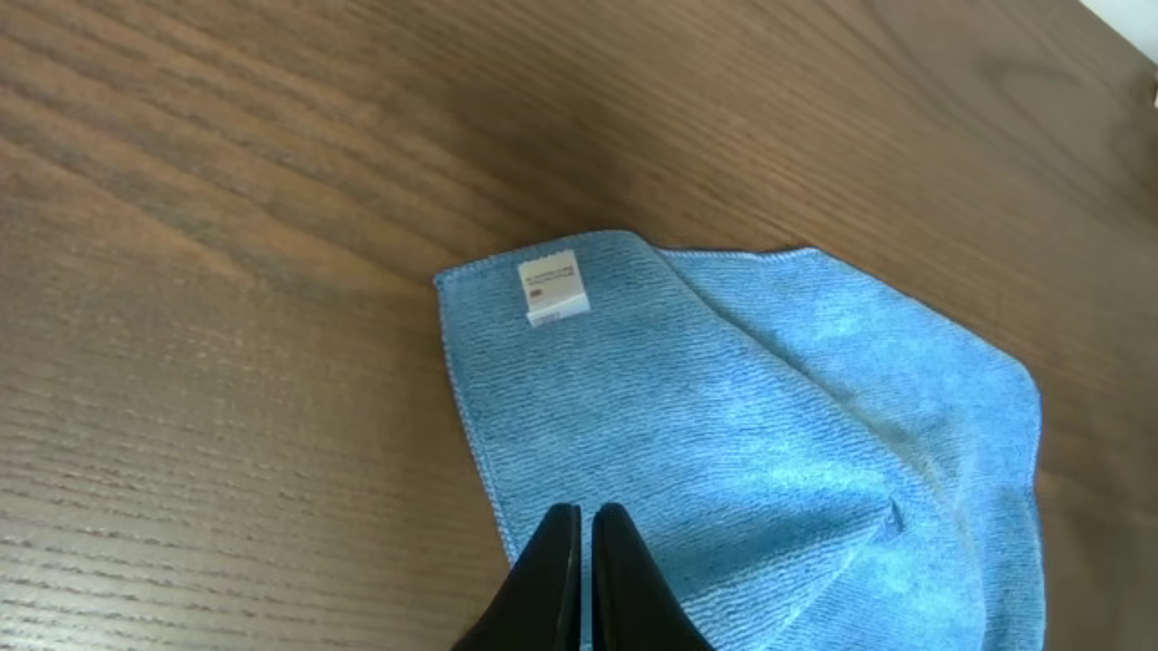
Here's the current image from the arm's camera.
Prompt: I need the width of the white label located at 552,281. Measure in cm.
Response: Probably around 2.1 centimetres.

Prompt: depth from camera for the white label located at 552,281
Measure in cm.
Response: The camera is 20.8 centimetres from the white label located at 552,281.

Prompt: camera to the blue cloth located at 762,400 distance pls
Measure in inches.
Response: Depth: 8.5 inches.

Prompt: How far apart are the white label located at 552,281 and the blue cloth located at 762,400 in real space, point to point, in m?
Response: It's about 0.088 metres.

